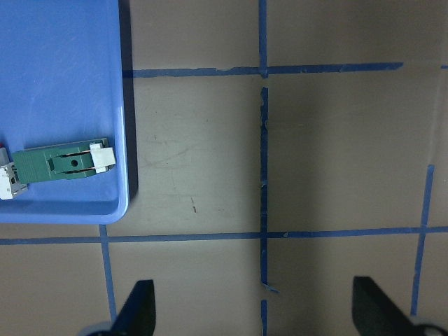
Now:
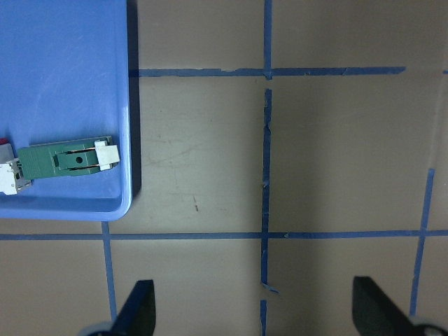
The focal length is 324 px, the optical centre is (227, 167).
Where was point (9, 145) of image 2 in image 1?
[4, 149]
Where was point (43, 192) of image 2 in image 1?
[39, 196]
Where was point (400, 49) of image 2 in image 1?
[397, 44]
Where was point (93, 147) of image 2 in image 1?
[88, 150]
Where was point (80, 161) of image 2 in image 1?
[75, 164]
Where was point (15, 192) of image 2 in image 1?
[10, 196]
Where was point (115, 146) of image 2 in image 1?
[111, 148]
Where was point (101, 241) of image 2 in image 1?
[99, 243]
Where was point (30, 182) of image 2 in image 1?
[26, 186]
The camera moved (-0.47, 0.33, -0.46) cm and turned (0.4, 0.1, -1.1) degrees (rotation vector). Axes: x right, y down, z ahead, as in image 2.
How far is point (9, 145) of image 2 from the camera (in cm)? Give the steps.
Match in image 1: (4, 149)
Lens distortion: small
Without the rotation = (4, 149) rotated by (-0.4, -0.1, 1.1) degrees = (4, 147)
Disparity in x = 4 - 9 = -5 px, too small to triangulate
Depth by eye ≈ 44.2 cm
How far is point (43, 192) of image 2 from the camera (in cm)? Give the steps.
Match in image 1: (39, 196)
Lens distortion: small
Without the rotation = (39, 196) rotated by (-0.4, -0.1, 1.1) degrees = (38, 195)
Disparity in x = 38 - 43 = -5 px, too small to triangulate
Depth by eye ≈ 46.6 cm
